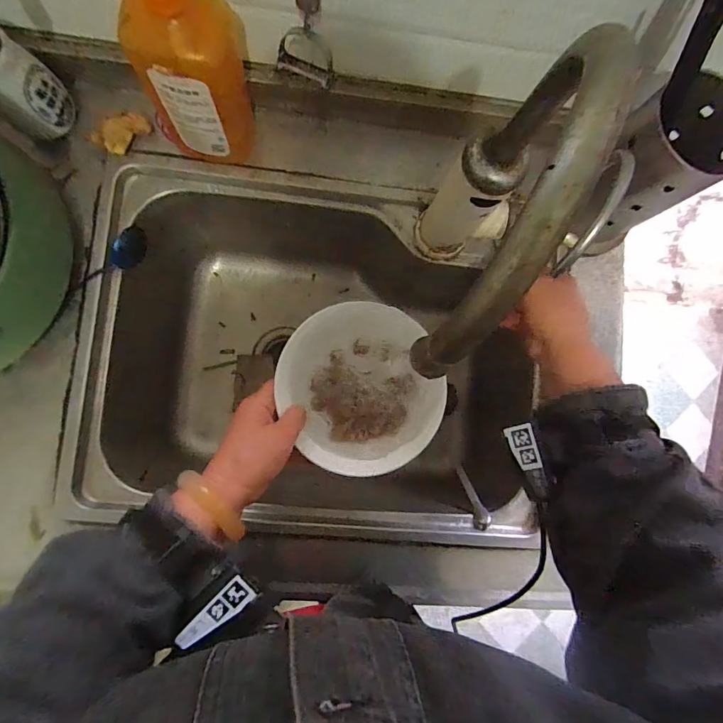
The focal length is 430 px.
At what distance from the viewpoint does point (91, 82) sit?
0.504 meters

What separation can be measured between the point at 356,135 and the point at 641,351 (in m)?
1.616

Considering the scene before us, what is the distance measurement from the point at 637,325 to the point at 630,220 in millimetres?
1395

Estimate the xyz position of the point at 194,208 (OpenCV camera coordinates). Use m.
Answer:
(-0.258, -0.237, 0.659)

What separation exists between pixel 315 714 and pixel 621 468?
256 millimetres

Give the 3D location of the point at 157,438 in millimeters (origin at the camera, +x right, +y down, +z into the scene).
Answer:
(-327, 123, 681)

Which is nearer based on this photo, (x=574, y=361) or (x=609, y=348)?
(x=574, y=361)

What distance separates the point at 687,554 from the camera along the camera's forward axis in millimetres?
269

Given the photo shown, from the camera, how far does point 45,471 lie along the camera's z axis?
0.480 m

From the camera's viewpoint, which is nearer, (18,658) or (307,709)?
(307,709)

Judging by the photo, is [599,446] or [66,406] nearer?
[599,446]

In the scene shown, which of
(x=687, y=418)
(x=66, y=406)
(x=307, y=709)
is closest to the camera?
(x=307, y=709)

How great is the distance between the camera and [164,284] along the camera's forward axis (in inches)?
26.30

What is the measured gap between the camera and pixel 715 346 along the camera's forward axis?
5.725 feet

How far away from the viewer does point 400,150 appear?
540mm

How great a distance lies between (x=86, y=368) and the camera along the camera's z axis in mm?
490

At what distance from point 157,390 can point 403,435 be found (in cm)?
44.4

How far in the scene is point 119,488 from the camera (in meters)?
0.501

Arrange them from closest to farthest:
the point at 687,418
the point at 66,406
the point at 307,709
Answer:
the point at 307,709
the point at 66,406
the point at 687,418

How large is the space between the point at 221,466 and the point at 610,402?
32.1cm

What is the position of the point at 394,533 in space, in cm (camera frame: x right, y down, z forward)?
(4.1, 21.1, 52.4)

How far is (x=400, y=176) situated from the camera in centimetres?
55.3

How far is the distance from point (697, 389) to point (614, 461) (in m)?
1.680
